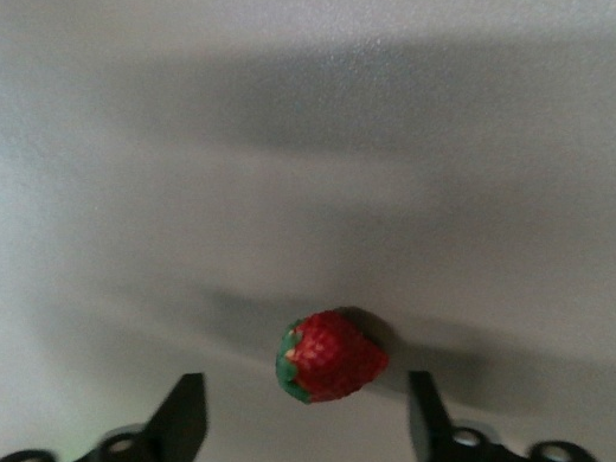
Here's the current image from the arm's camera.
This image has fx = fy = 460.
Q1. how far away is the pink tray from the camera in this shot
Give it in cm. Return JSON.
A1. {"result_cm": null}

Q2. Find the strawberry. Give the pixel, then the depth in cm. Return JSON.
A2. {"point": [327, 355], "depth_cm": 14.7}

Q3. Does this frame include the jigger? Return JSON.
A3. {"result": false}

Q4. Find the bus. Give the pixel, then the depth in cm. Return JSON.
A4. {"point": null, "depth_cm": null}

